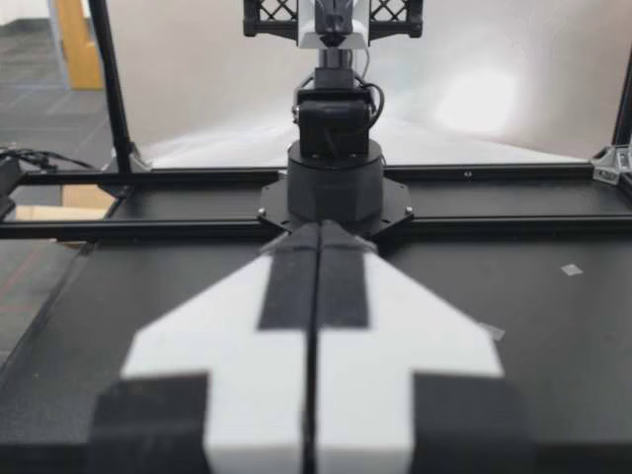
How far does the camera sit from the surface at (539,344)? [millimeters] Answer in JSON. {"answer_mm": 619}
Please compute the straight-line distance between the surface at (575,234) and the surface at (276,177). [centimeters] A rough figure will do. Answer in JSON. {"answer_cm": 44}
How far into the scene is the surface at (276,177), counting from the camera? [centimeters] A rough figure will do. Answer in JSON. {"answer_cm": 98}
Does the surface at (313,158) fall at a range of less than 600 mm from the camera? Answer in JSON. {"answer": false}
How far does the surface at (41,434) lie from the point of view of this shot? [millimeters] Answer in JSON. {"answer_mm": 528}
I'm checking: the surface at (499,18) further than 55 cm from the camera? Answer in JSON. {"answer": true}
